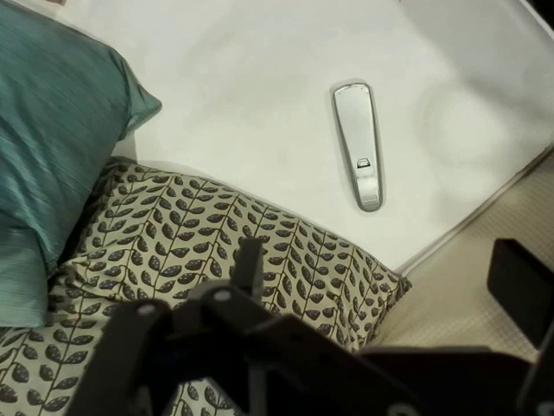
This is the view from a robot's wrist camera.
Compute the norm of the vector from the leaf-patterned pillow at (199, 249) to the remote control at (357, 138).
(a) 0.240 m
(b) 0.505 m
a
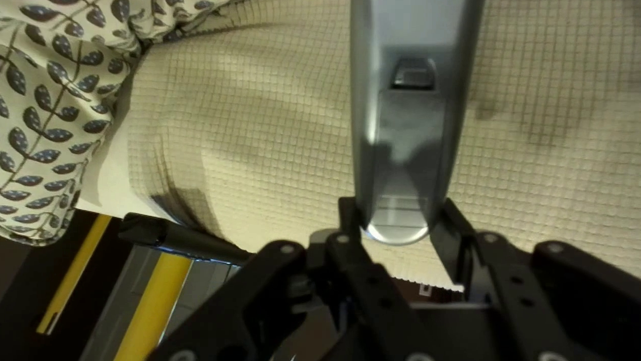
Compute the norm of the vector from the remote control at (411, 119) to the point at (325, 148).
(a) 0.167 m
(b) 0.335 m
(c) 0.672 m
a
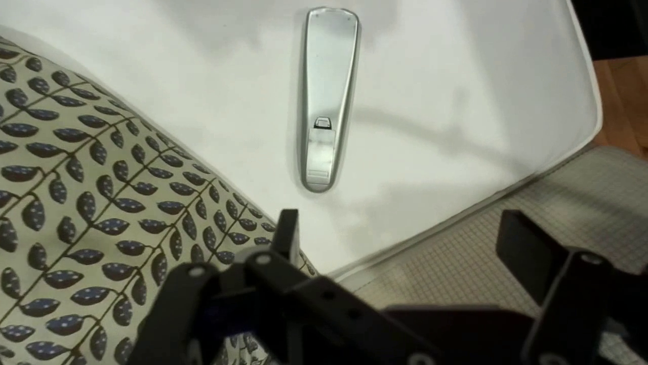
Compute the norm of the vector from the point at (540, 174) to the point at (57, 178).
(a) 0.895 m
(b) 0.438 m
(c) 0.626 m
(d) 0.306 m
b
